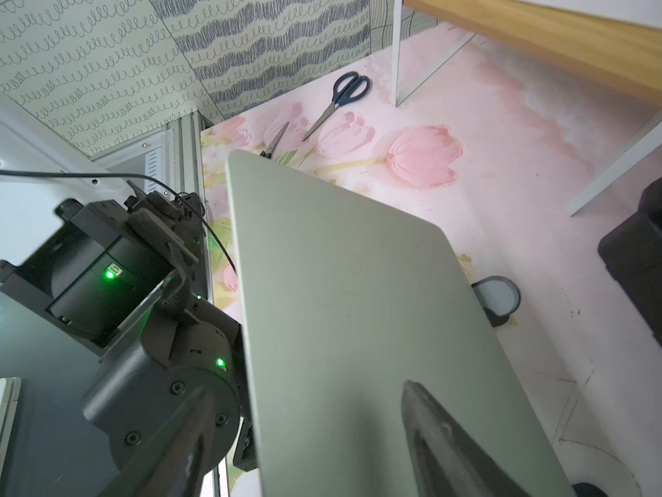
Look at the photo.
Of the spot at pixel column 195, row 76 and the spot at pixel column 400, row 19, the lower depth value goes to the spot at pixel column 400, row 19.
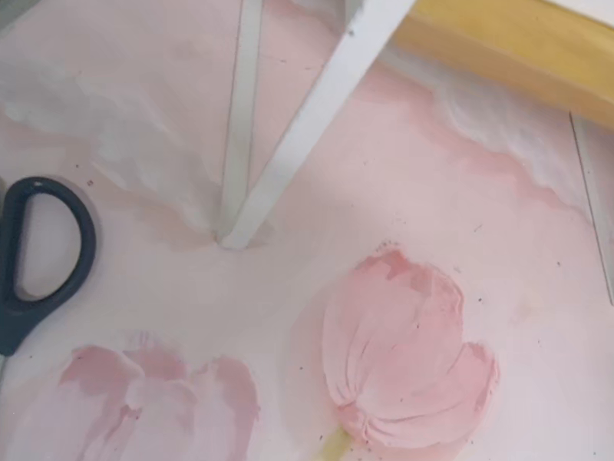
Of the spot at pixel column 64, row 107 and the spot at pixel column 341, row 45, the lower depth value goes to the spot at pixel column 341, row 45.
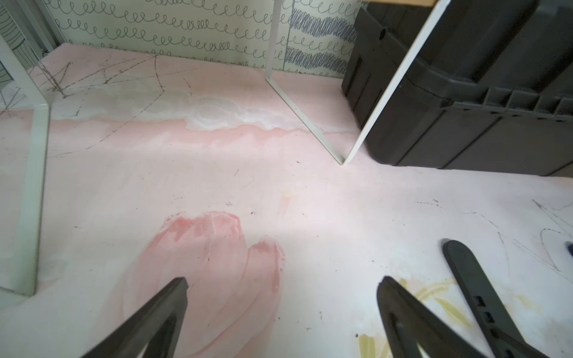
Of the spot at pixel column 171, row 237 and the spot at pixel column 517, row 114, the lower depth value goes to the spot at pixel column 171, row 237.
